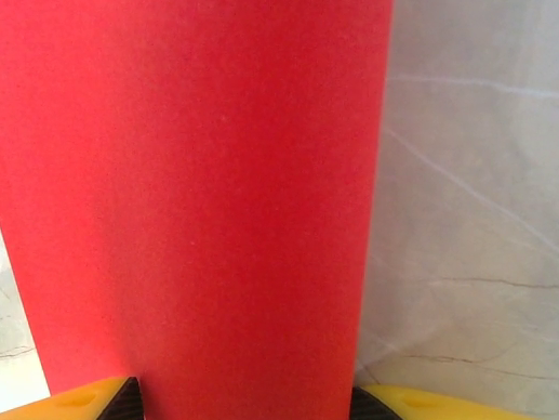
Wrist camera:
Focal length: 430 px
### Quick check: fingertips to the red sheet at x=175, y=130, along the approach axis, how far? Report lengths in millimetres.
About 5 mm.

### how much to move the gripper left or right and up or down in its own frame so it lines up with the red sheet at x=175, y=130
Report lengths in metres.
Shift 0.013 m left and 0.057 m up.

